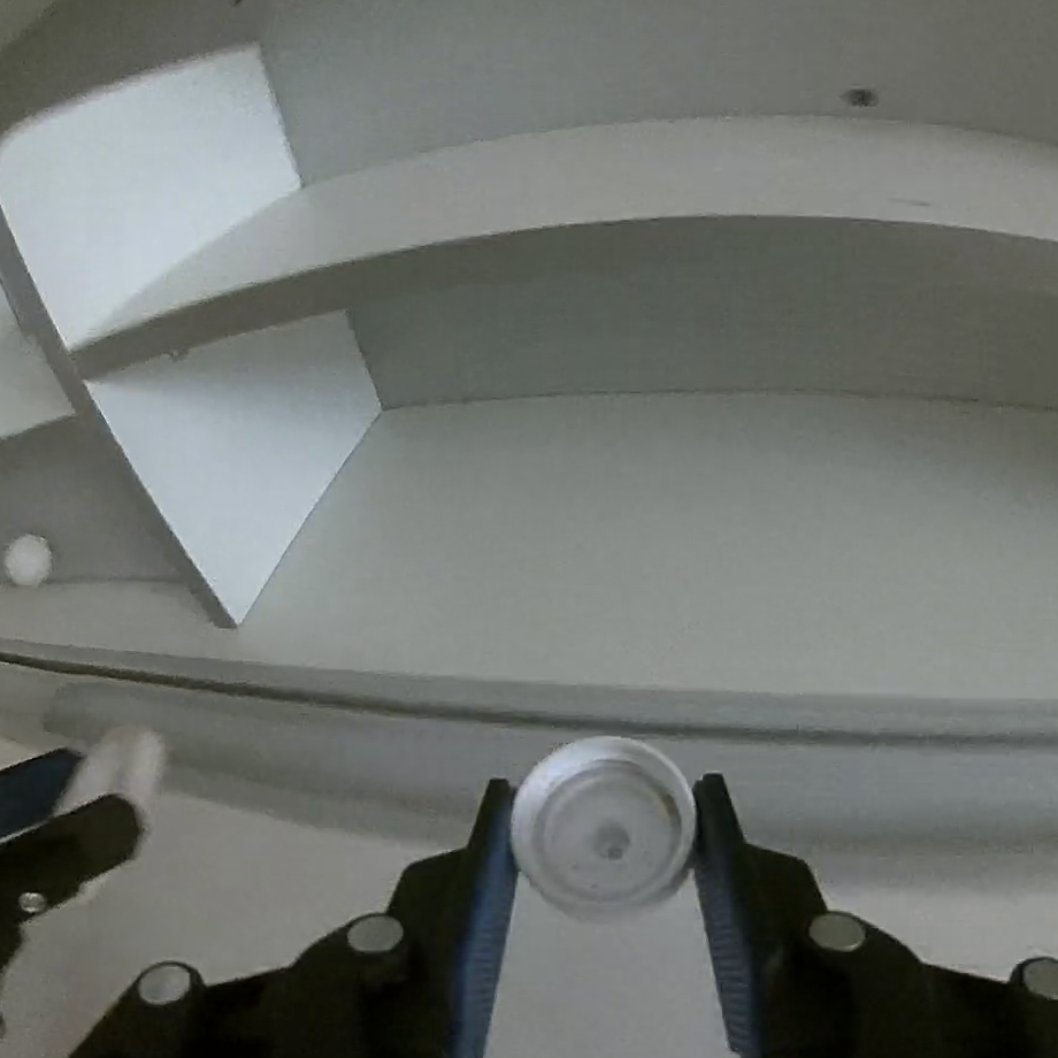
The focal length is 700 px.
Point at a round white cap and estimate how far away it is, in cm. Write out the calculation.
Position in the image: (603, 844)
Opposite edges: (511, 827), (696, 827)
Apparent size = 696 - 511 = 185 px
True size: about 2.9 cm
Depth = focal length * true size / apparent size = 700 * 2.9 / 185 = 11.0 cm
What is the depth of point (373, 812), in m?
0.19
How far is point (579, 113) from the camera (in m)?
0.22
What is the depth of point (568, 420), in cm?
33.3
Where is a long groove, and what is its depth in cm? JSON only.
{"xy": [948, 786], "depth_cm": 16.7}
